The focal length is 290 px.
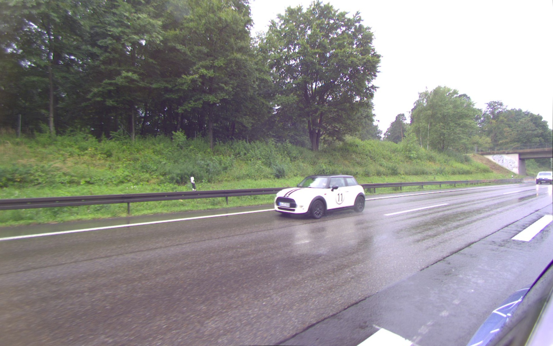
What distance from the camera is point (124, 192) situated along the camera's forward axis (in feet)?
38.6

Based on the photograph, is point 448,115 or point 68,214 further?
point 448,115

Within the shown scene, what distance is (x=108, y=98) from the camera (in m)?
16.2

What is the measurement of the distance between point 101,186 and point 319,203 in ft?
29.3

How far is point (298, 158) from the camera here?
23917mm

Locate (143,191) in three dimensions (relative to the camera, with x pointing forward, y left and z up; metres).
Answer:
(12.27, 5.54, -0.88)

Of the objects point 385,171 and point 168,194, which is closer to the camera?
point 168,194

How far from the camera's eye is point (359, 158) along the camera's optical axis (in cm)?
2924

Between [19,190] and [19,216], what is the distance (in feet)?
6.94

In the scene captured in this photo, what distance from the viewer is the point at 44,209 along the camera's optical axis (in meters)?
9.41

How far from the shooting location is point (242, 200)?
1335 centimetres

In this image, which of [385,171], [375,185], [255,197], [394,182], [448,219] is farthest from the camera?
[385,171]

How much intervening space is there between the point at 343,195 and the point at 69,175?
1090 cm

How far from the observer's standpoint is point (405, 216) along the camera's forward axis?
9608mm

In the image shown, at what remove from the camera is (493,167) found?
53.3 m

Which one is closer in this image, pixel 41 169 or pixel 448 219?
pixel 448 219

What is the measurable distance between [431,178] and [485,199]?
15118 millimetres

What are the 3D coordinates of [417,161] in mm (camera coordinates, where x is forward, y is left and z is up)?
(36144, -18275, 1040)

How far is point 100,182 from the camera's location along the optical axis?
12.0 metres

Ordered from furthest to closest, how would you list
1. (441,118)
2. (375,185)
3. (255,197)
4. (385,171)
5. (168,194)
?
(441,118) > (385,171) > (375,185) > (255,197) > (168,194)

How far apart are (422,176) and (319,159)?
1378 cm

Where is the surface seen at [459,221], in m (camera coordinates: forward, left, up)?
(8.59, -5.61, -1.51)

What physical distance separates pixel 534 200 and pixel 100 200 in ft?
66.0
